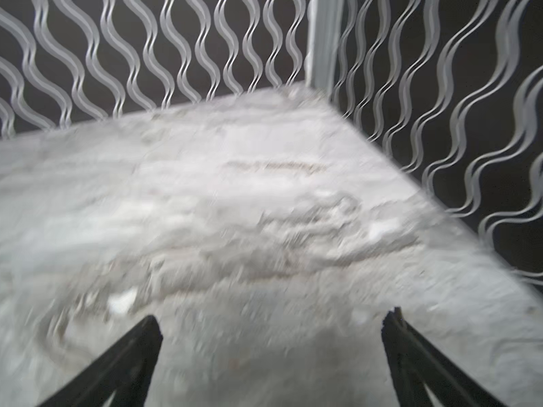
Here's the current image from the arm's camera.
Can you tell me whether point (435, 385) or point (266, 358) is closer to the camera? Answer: Point (435, 385).
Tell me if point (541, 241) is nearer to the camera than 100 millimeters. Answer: No.
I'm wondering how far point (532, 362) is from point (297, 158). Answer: 238 millimeters.
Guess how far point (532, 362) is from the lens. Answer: 144 millimeters.
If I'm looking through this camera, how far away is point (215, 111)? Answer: 368 millimeters.
